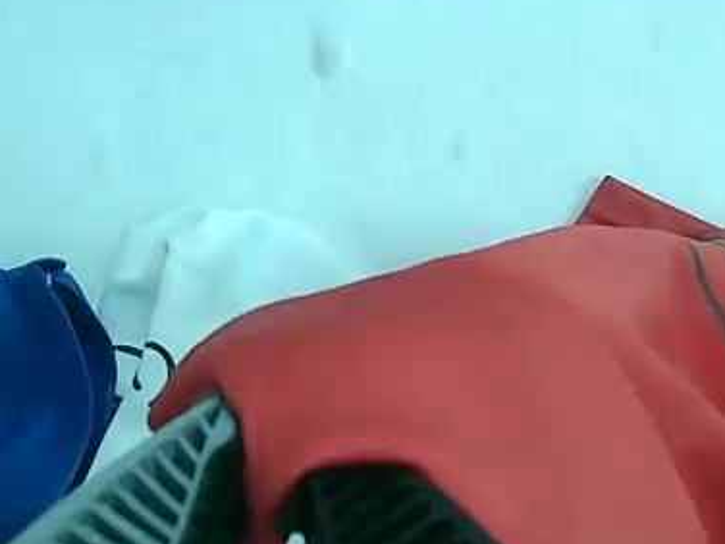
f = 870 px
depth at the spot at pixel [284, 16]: 39.0 cm
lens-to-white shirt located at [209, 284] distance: 32.6 cm
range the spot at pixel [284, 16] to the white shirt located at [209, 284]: 13.8 cm
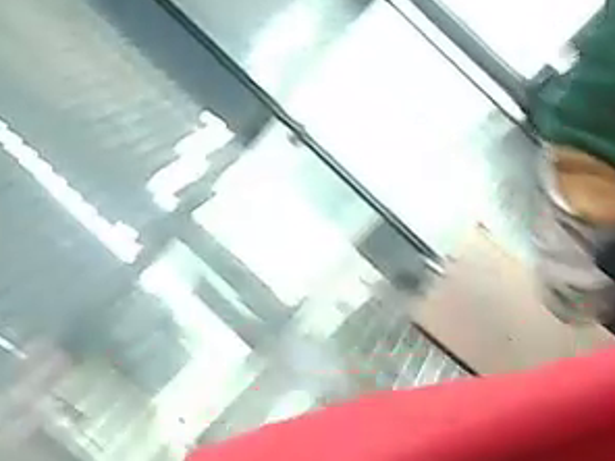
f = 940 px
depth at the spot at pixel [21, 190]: 97.1 cm
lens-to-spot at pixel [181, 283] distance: 106.7 cm
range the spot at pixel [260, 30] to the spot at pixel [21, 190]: 73.9 cm
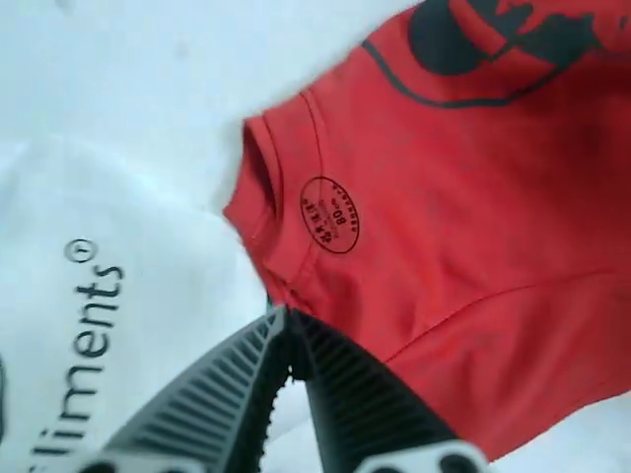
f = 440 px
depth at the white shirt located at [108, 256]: 20.3 cm
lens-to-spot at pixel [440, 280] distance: 21.3 cm
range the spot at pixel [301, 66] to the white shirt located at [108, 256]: 12.7 cm
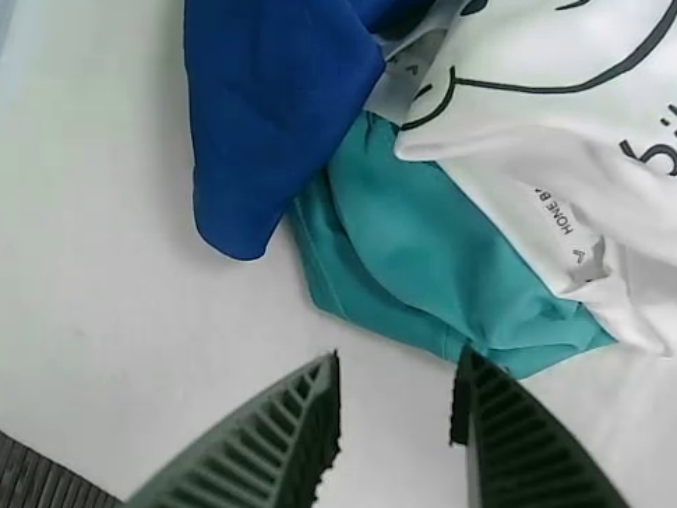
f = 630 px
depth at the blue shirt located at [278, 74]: 23.9 cm
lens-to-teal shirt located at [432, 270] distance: 25.0 cm
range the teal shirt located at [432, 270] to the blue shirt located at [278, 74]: 9.6 cm
